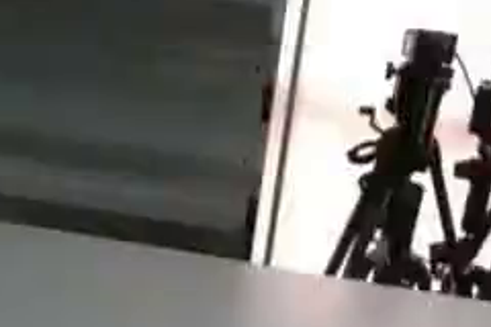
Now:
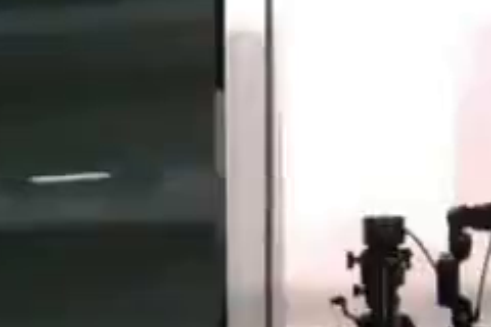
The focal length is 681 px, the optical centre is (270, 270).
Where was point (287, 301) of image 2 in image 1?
[304, 94]
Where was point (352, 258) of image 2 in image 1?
[392, 69]
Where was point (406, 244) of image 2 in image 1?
[451, 64]
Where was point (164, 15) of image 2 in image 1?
out of view
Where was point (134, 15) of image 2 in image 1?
out of view
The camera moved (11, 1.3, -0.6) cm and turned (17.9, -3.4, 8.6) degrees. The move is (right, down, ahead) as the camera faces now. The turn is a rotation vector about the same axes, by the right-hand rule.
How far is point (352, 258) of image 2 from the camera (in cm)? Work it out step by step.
Match in image 1: (392, 69)
Lens distortion: small
Corrected for the turn = (392, 69) rotated by (-17.9, 3.4, -8.6) degrees = (413, 267)
Parallax in x = 413 - 352 = 61 px
Pixels from centre = 413 - 270 = 143 px
Depth = (focal length * move right - pixels from centre * move ahead) / parallax = (681 * 11 - 143 * (-0.6)) / 61 = (7491 - (-85.8)) / 61 = 7576.8 / 61 = 124.2 cm
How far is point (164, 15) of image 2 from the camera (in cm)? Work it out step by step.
Match in image 1: out of view, so can't triangulate
Depth ~ 114.6 cm
